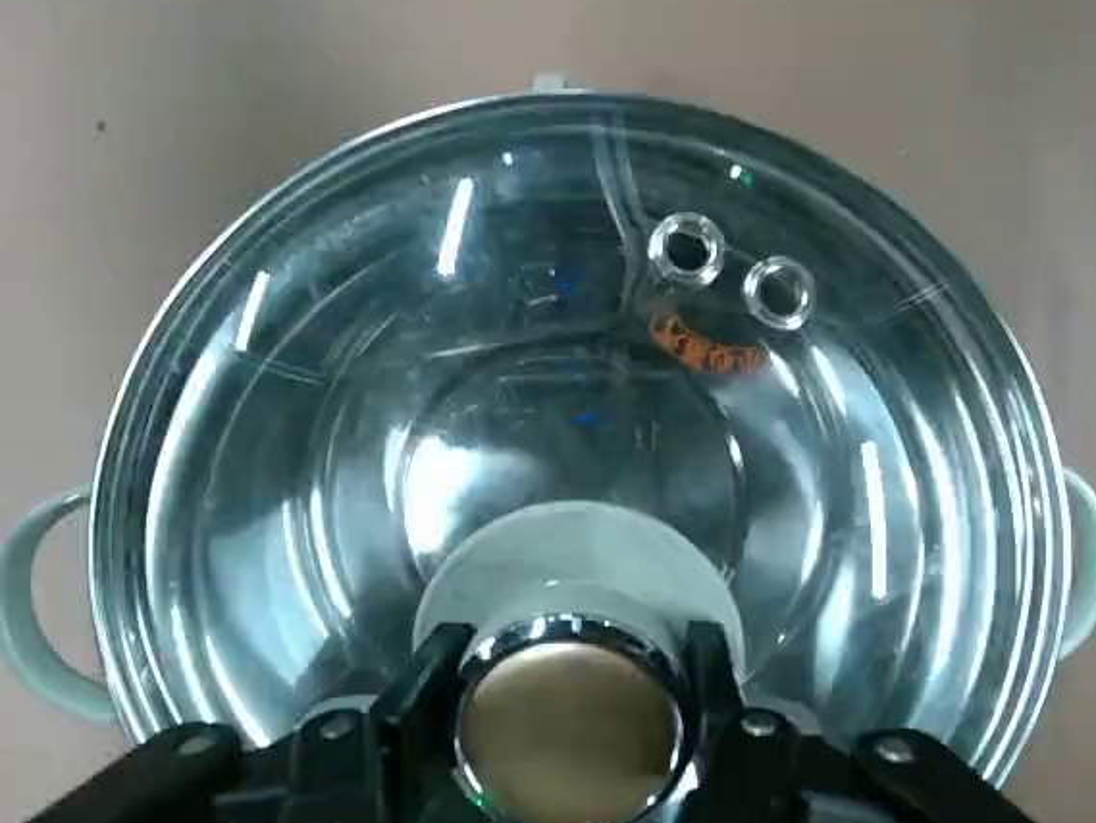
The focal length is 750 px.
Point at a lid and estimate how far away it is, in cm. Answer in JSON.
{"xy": [636, 303], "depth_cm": 22.9}
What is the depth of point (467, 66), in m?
0.29
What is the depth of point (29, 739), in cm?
33.3
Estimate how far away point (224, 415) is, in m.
0.19
